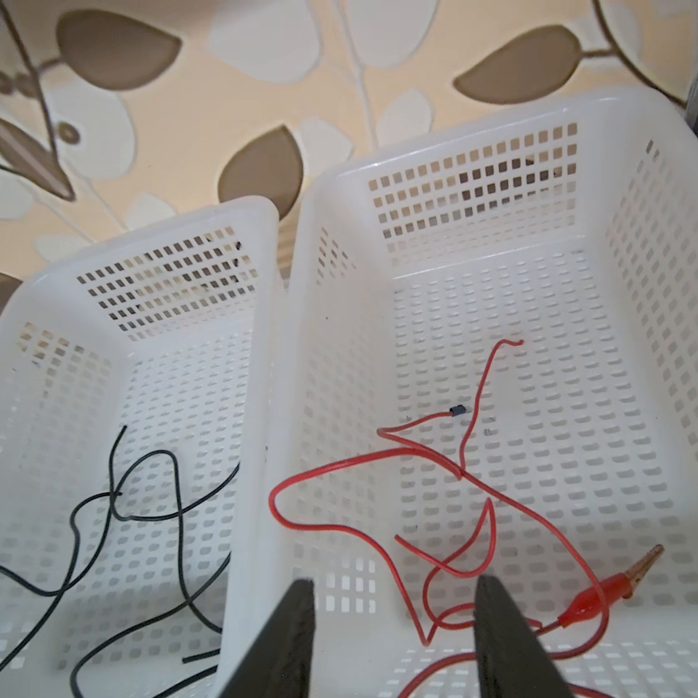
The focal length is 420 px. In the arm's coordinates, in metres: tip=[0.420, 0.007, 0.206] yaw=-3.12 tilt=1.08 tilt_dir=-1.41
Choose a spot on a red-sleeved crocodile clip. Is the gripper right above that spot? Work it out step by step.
Red-sleeved crocodile clip: at (621, 584)
Where the gripper would land: (469, 640)
Gap right in the image ~ 0.087 m
Gap up in the image ~ 0.022 m
Image right, in the arm's axes = (cos(yaw), sin(yaw)) = (cos(-3.12), sin(-3.12)) = (-1.000, -0.022)
Image up, in the arm's axes = (-sin(yaw), cos(yaw)) = (0.022, -1.000)
Move = gap right * image right + gap up * image up = 0.087 * (-1.000, -0.022) + 0.022 * (0.022, -1.000) = (-0.087, -0.024) m
New position = tip + move = (0.420, 0.007) + (-0.087, -0.024) = (0.333, -0.017) m
Distance to move = sqrt((-0.087)**2 + (-0.024)**2) = 0.090 m
Lined up (within 0.02 m)? 0.090 >= 0.02, so no
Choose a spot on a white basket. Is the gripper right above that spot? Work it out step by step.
White basket: at (683, 424)
Where the gripper would land: (469, 640)
Gap right in the image ~ 0.145 m
Gap up in the image ~ 0.103 m
Image right, in the arm's axes = (cos(yaw), sin(yaw)) = (cos(-3.12), sin(-3.12)) = (-1.000, -0.022)
Image up, in the arm's axes = (-sin(yaw), cos(yaw)) = (0.022, -1.000)
Move = gap right * image right + gap up * image up = 0.145 * (-1.000, -0.022) + 0.103 * (0.022, -1.000) = (-0.143, -0.106) m
New position = tip + move = (0.420, 0.007) + (-0.143, -0.106) = (0.277, -0.099) m
Distance to move = sqrt((-0.143)**2 + (-0.106)**2) = 0.178 m
Lined up (within 0.02 m)? 0.178 >= 0.02, so no
